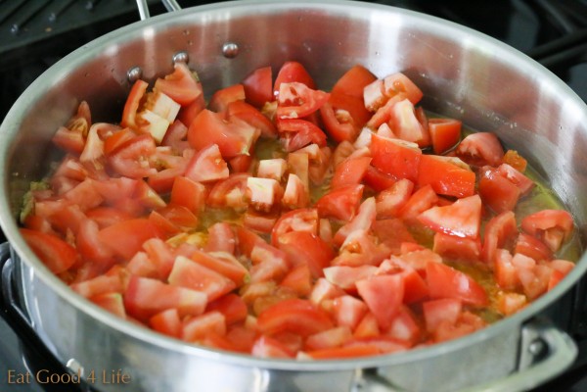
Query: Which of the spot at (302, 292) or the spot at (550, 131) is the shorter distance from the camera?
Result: the spot at (302, 292)
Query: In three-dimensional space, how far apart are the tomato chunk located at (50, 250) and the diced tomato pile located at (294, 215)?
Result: 12.5 centimeters
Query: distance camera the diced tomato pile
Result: 64.5 centimeters
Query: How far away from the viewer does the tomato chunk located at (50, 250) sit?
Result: 59.3 centimeters
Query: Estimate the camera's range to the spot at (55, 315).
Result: 54.7 centimeters
